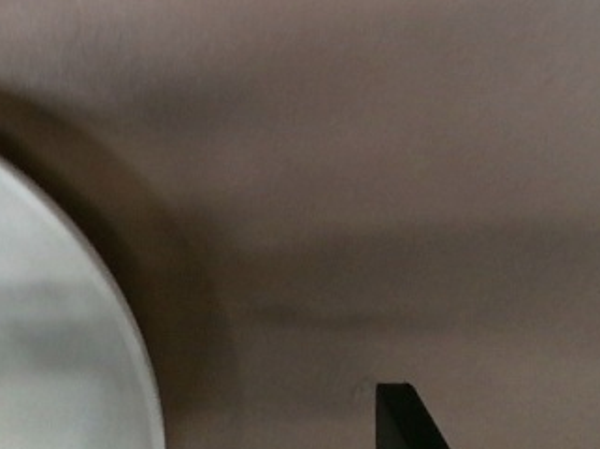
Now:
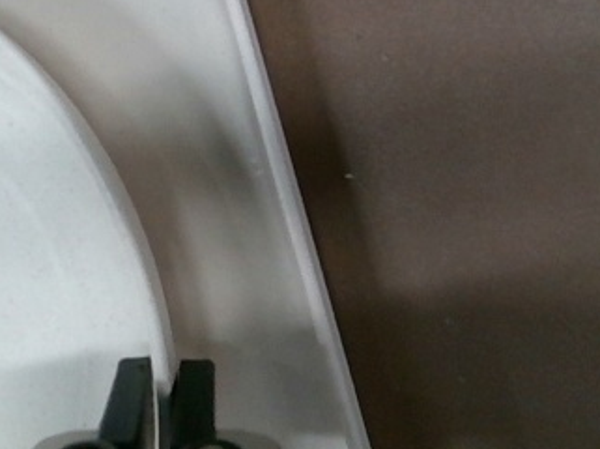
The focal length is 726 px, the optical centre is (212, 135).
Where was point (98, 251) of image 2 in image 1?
out of view
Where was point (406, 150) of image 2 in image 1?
out of view
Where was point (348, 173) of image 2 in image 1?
out of view
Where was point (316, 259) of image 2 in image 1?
out of view
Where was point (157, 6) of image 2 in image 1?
out of view
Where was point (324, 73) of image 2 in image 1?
out of view
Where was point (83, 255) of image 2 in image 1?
out of view
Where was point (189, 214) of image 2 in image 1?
out of view
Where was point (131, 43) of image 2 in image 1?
out of view
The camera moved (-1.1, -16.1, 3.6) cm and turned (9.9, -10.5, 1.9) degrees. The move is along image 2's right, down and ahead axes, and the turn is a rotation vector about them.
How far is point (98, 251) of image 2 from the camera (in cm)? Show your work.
Same point in image 1: out of view, so can't triangulate
Depth by eye ~ 17.4 cm
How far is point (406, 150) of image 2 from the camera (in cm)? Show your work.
Same point in image 1: out of view, so can't triangulate
Depth by eye ~ 14.8 cm
